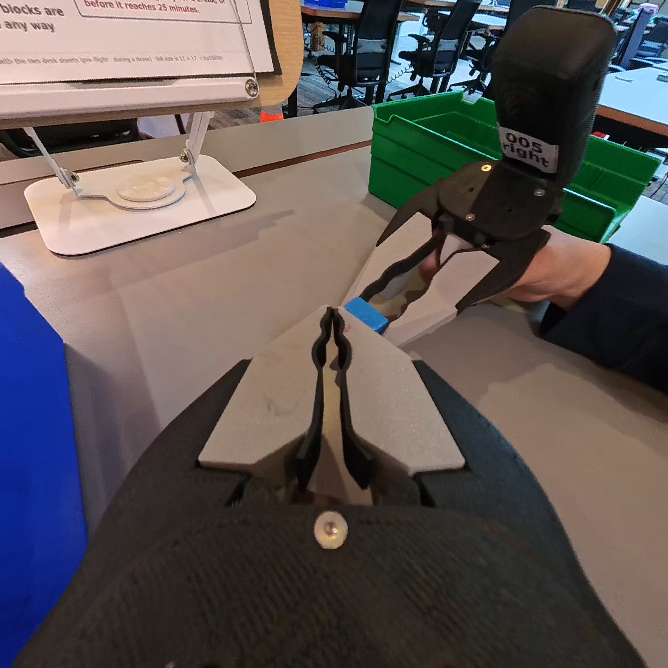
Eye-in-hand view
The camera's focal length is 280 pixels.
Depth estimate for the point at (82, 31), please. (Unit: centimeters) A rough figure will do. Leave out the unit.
19
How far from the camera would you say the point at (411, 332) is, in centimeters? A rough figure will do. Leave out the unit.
19
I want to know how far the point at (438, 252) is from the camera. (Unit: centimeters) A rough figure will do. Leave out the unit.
23
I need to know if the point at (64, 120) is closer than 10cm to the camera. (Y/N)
N
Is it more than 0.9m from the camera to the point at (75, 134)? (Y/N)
Y
